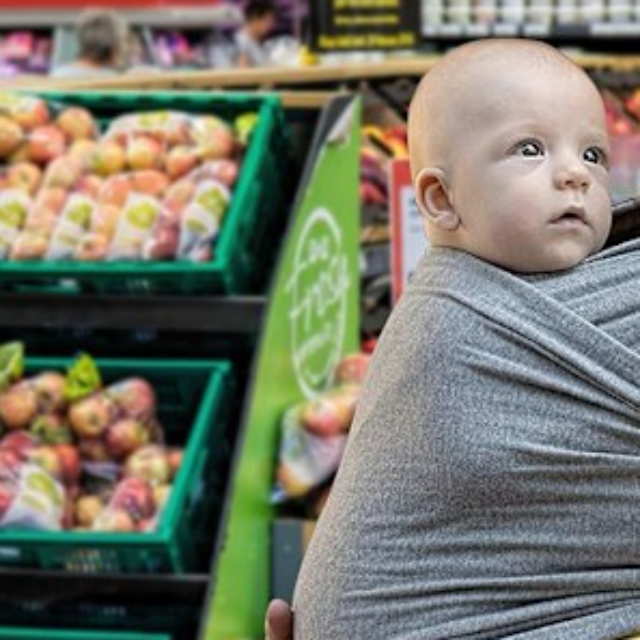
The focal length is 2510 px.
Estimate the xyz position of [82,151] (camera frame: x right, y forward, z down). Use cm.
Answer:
(-42, 449, -30)

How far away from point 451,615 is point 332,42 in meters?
4.86

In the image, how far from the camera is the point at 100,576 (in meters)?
4.03

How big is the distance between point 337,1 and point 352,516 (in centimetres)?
478

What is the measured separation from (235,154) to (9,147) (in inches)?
16.2

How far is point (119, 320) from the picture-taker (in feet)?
13.7

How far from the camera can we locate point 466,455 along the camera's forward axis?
1387 mm

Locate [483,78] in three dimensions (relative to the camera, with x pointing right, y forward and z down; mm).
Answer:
(99, 1522, -146)

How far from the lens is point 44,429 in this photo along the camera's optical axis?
164 inches

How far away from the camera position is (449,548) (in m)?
1.40

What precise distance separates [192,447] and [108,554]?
224 mm

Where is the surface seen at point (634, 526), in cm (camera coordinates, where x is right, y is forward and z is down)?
(17, 137, 11)

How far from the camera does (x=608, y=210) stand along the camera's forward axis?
1.49m

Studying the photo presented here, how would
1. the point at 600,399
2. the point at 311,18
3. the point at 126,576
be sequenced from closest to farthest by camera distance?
the point at 600,399 → the point at 126,576 → the point at 311,18

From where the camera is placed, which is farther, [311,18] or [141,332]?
[311,18]

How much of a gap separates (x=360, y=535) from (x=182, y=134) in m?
3.06

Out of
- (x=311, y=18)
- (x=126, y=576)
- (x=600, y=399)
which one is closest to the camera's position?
(x=600, y=399)

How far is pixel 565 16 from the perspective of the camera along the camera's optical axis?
35.4 ft

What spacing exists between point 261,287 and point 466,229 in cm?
287

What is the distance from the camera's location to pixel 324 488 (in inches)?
170

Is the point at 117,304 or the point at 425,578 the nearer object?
the point at 425,578

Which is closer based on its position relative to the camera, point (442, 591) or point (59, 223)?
point (442, 591)

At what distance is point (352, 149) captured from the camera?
15.3ft
